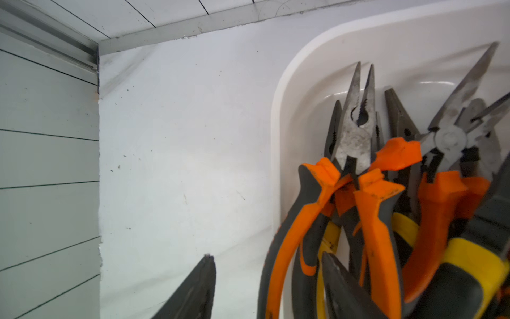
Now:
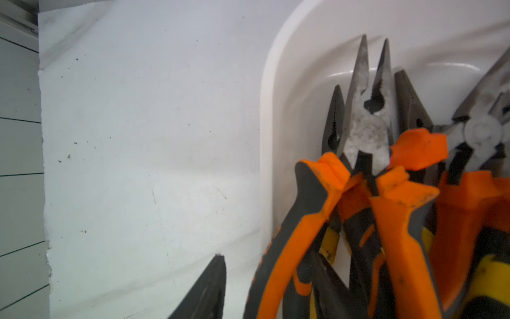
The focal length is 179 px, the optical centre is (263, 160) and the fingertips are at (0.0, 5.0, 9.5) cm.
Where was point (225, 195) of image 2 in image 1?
[244, 197]
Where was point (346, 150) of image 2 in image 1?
[337, 155]
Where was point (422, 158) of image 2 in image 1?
[399, 161]
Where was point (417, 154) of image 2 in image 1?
[396, 158]
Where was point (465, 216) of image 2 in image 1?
[438, 208]
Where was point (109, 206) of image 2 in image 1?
[149, 207]
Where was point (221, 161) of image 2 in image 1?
[240, 167]
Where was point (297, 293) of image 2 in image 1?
[304, 273]
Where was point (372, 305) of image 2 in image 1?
[361, 278]
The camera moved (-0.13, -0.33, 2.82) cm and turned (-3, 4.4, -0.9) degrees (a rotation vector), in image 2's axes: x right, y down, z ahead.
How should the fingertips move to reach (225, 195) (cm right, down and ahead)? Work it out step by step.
Match in image 1: (244, 197)
Lens distortion: small
Without the rotation = (244, 197) rotated by (3, -4.4, 0.9) degrees = (230, 187)
Disparity in y = 187 − 195 = -8 px, too small to triangulate
Estimated depth ≈ 15.1 cm
Right of the camera ≈ -3.2 cm
Down from the camera ≈ 2.8 cm
From the fingertips = (right, down, depth) − fingertips = (-3.2, 2.8, 15.1) − (0.0, 5.0, 9.5) = (-3.2, -2.2, 5.6) cm
Between the fingers? no
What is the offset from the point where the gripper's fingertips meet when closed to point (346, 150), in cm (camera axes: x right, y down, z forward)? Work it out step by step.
Match in image 1: (337, 155)
Lens distortion: small
Without the rotation = (337, 155) rotated by (3, -4.4, 0.9) degrees = (322, 147)
Disparity in x = 322 − 346 = -24 px
Pixels from centre = 322 − 263 = 59 px
Depth = (focal length × move right − pixels from centre × move ahead) ÷ disparity = (179 × (-0.13) − 59 × 2.82) ÷ (-24) = (-23.27 − 166.38) ÷ (-24) = -189.65 ÷ (-24) = 7.9 cm
Right of the camera = (x − centre x) × depth ÷ focal length = (346 − 263) × 7.9 ÷ 179 = 3.7 cm
Down from the camera = (y − centre y) × depth ÷ focal length = (150 − 160) × 7.9 ÷ 179 = -0.4 cm
From the fingertips = (right, down, depth) − fingertips = (3.7, -0.4, 7.9) − (0.0, 5.0, 9.5) = (3.7, -5.4, -1.6) cm
Between the fingers? no
